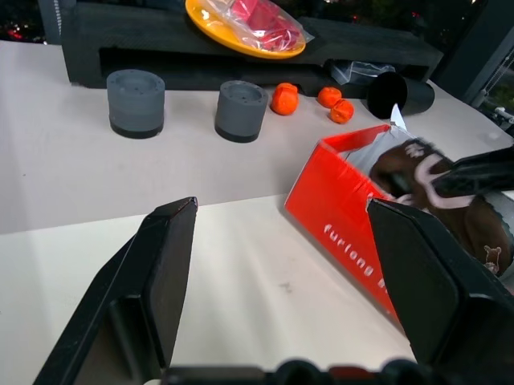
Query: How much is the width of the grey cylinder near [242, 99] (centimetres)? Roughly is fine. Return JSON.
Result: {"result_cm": 6}
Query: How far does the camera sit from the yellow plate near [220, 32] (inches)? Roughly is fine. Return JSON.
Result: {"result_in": 17}
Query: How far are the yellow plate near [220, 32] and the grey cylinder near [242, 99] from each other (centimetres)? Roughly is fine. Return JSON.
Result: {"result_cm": 12}
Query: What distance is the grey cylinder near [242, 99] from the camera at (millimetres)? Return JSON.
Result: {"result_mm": 391}
